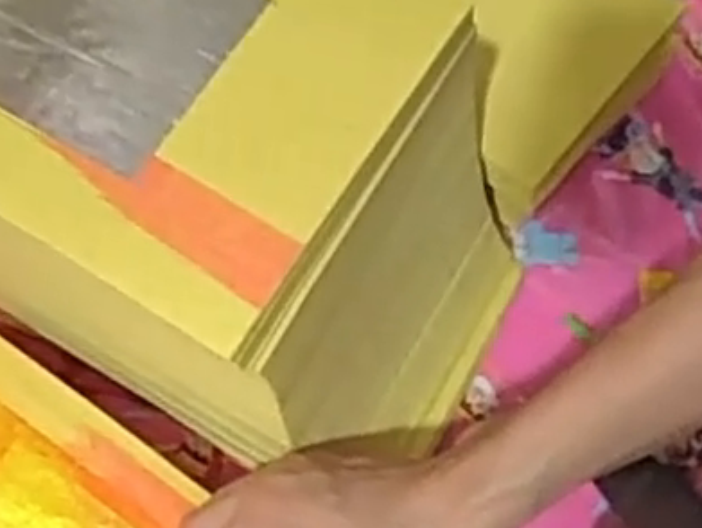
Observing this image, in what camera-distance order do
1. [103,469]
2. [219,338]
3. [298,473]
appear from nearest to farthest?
[219,338], [298,473], [103,469]

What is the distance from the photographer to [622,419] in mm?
444

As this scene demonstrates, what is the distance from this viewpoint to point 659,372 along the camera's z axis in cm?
44.0

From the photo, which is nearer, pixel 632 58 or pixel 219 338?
pixel 219 338

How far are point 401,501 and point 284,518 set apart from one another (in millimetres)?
44

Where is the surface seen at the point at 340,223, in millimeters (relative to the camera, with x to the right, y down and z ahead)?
(-4, -14, 433)

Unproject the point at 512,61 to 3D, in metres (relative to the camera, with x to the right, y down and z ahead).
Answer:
(0.075, -0.095, 0.592)

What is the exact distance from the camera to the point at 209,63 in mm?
452

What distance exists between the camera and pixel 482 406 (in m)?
0.64

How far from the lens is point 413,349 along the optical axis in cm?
57.6

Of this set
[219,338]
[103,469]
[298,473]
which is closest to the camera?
[219,338]

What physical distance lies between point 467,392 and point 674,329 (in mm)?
214

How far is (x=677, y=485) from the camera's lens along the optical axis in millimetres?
462

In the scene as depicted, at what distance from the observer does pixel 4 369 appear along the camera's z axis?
21.85 inches

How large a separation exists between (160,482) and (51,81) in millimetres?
190

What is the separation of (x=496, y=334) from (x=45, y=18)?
30.0 centimetres

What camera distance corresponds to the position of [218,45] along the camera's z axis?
0.45 meters

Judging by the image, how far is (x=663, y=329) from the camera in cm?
43.7

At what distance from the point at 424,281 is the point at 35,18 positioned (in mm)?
212

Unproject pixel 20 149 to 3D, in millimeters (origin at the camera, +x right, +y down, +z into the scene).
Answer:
(-117, -40, 432)

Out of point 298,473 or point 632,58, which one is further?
point 632,58

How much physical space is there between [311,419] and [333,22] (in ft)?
0.54
